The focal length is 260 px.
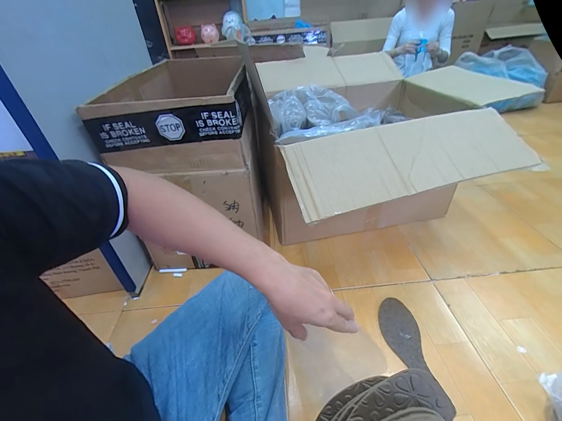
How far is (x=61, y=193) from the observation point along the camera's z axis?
0.779ft

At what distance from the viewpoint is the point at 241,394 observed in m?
0.45

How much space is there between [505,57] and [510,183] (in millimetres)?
1237

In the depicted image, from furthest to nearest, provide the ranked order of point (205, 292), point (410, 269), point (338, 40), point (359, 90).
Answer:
point (338, 40), point (359, 90), point (410, 269), point (205, 292)

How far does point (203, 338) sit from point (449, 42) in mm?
2439

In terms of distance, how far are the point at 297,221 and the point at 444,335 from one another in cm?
43.1

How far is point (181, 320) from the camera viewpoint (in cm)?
48.1

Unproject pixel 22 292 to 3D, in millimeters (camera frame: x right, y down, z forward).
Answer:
(-191, 61, 195)

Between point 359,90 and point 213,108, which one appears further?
point 359,90

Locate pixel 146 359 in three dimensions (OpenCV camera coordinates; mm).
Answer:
(-217, 241, 426)

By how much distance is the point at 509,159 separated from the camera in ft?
1.82

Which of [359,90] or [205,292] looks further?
[359,90]

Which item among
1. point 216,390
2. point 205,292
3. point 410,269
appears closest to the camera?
point 216,390

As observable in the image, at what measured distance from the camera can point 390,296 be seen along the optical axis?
658mm

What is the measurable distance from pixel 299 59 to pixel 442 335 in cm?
98.0

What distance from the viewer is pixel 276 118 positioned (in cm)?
72.7

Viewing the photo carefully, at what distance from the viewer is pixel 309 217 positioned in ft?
1.65

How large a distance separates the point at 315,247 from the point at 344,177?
32.3 centimetres

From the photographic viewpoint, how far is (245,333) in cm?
47.5

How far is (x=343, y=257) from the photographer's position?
2.498ft

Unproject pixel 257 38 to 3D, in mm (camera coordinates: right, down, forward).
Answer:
(-157, -1145, 1752)

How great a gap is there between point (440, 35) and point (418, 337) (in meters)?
2.13

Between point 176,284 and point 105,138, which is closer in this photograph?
point 105,138
